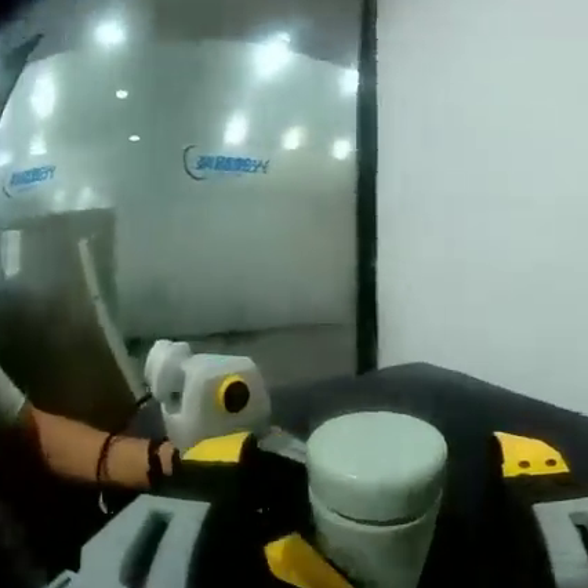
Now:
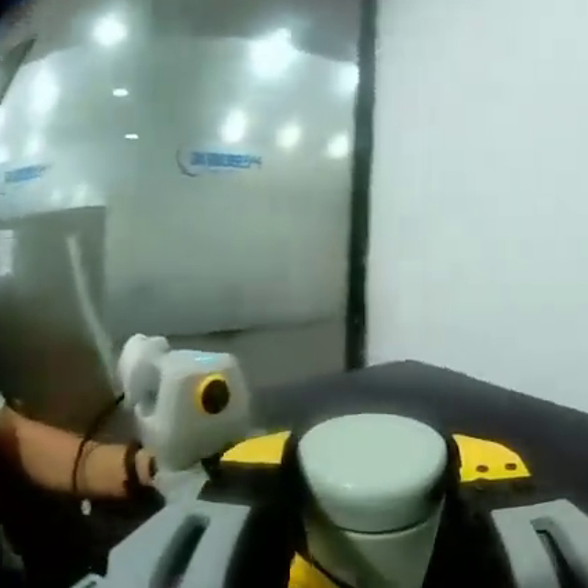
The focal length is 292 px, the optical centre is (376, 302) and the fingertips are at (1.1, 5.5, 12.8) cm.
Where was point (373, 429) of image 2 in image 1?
[379, 427]
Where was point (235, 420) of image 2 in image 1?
[254, 418]
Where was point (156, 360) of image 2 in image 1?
[180, 364]
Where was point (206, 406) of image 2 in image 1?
[227, 405]
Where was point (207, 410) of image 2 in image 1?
[228, 409]
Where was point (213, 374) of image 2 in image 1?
[233, 376]
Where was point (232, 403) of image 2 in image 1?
[252, 403]
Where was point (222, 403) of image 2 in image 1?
[243, 403]
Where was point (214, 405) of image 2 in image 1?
[235, 404]
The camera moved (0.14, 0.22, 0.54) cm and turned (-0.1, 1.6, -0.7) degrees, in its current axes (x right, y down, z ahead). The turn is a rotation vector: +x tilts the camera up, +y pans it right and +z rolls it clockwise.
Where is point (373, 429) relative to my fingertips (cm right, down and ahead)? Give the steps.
Match in image 1: (379, 427)
Lens distortion: small
With the camera's turn undone = (379, 427) rotated by (0.1, -1.6, 0.7) degrees = (369, 426)
Disparity in x = 369 − 373 = -4 px, too small to triangulate
Estimated depth ≈ 10.6 cm
Right of the camera ≈ -0.1 cm
Down from the camera ≈ 4.9 cm
Offset = (right, down, depth) − fingertips = (-0.1, 4.9, 10.6) − (1.1, 5.5, 12.8) = (-1.2, -0.6, -2.2) cm
Is that point where the fingertips would close? yes
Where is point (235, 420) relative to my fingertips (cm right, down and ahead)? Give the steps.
Match in image 1: (254, 418)
Lens distortion: too large to triangulate
Estimated depth ≈ 15.7 cm
Right of the camera ≈ -8.8 cm
Down from the camera ≈ 7.4 cm
Offset = (right, down, depth) − fingertips = (-8.8, 7.4, 15.7) − (1.1, 5.5, 12.8) = (-9.9, 1.9, 2.9) cm
Is that point where the fingertips would close? no
